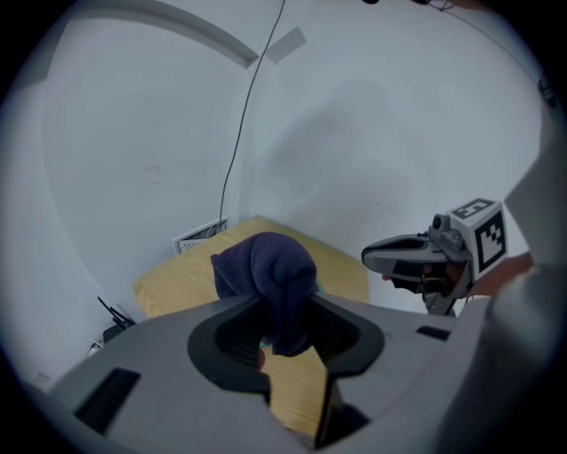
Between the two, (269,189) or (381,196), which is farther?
(269,189)

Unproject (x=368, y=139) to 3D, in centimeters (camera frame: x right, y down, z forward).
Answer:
(31.4, -32.2, 39.3)

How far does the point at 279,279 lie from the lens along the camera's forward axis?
9.1 centimetres

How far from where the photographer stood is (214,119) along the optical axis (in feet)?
1.288

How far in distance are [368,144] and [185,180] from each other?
69.0cm

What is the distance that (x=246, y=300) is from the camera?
3.08 inches

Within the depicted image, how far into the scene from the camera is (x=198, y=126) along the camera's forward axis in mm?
358

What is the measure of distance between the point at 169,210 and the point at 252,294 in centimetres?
51.3

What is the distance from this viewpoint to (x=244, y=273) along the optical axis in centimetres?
9.9

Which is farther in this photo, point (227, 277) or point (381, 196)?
point (381, 196)

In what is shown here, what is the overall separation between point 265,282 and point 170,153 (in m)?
0.500

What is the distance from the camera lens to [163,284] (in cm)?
26.8

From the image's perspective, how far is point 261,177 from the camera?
650mm

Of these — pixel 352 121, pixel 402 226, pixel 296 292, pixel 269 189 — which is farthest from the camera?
pixel 269 189

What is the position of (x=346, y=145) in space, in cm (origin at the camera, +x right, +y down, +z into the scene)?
(24.3, -30.9, 43.6)

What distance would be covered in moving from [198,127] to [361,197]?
66.5 centimetres

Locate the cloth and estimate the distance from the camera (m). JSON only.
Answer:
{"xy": [266, 271], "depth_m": 0.092}

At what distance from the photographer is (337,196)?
52.6 centimetres
